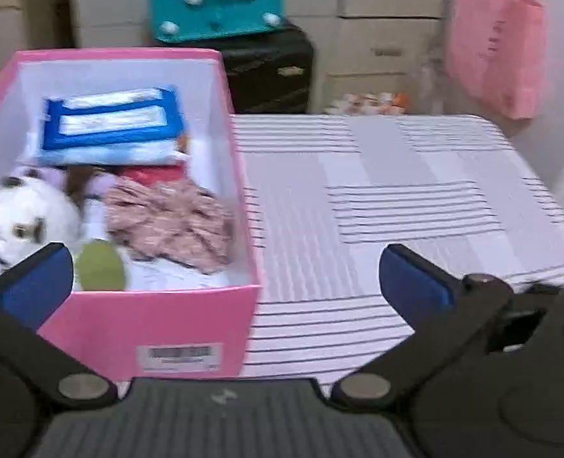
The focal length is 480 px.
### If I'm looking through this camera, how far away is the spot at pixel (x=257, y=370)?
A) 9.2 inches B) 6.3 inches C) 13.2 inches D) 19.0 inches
C

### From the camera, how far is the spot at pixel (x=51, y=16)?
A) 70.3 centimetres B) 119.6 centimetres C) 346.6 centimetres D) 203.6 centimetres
B

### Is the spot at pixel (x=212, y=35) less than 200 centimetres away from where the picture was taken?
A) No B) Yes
B

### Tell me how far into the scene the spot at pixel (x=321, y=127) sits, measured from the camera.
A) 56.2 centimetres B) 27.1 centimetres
A

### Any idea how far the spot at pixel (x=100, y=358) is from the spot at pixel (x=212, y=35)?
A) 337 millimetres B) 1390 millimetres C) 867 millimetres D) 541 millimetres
C

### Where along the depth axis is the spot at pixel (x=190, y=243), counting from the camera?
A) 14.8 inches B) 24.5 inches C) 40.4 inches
A

